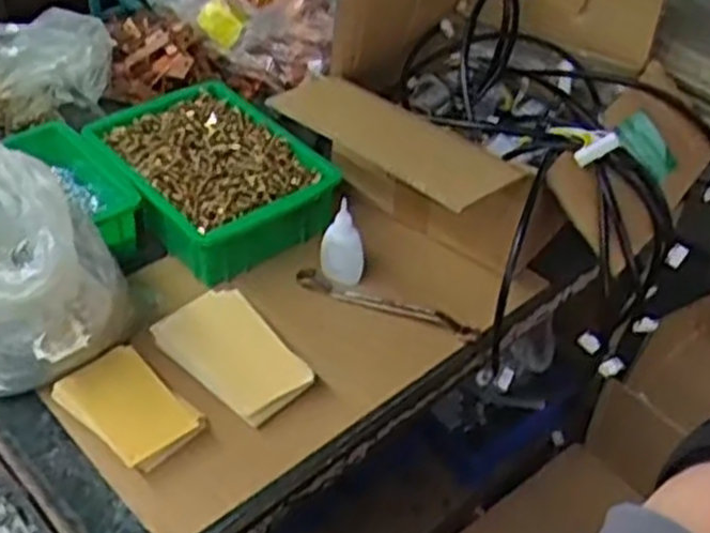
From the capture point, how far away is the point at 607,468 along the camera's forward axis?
116.5 cm

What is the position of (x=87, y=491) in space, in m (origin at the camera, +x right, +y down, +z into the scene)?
(-0.212, 0.178, 0.670)

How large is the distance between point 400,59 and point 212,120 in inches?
9.18

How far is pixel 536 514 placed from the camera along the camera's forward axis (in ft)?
3.681

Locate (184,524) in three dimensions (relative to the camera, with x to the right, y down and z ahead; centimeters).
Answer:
(-13.0, 19.6, 64.7)

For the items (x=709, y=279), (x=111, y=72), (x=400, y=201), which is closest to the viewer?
(x=400, y=201)

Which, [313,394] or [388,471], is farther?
[388,471]

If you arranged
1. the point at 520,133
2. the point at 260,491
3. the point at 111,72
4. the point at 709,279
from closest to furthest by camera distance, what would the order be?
1. the point at 260,491
2. the point at 520,133
3. the point at 111,72
4. the point at 709,279

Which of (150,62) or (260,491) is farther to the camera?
(150,62)

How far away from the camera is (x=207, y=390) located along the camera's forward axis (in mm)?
741

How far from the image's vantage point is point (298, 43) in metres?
1.070

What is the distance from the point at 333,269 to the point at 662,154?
1.177 feet

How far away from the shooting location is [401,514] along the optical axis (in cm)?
115.3

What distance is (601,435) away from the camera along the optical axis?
1.141 meters

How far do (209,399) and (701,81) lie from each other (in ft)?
2.073

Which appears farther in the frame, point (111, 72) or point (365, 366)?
point (111, 72)

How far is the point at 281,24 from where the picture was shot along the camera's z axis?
114.6cm

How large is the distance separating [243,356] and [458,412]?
0.570 meters

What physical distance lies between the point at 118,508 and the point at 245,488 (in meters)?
0.099

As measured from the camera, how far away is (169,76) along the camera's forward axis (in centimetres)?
104.9

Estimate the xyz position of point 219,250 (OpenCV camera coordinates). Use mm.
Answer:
(-130, -15, 817)

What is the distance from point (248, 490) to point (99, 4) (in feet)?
5.704

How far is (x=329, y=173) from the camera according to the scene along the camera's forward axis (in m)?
0.901
